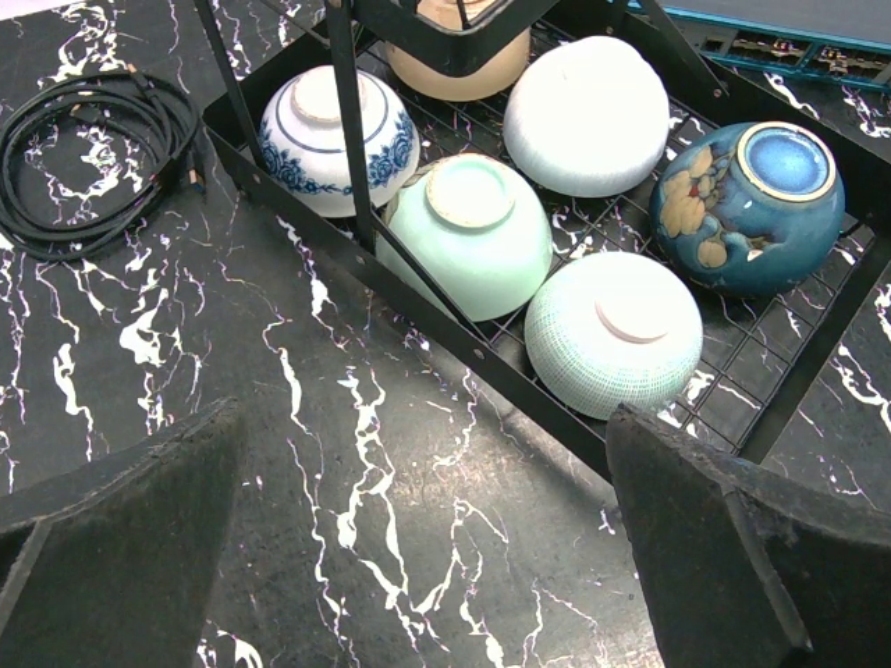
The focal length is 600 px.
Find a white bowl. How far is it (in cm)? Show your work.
Position in the image: (588, 100)
Opposite edges: (504, 116), (668, 116)
Size in pixels = 668 − 504 = 164 px
Physical size ≈ 11.2 cm
Distance = focal length × physical size / size in pixels = 600 × 11.2 / 164 = 41.0 cm
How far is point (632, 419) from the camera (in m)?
0.13
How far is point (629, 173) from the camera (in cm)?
41.5
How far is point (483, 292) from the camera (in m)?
0.37
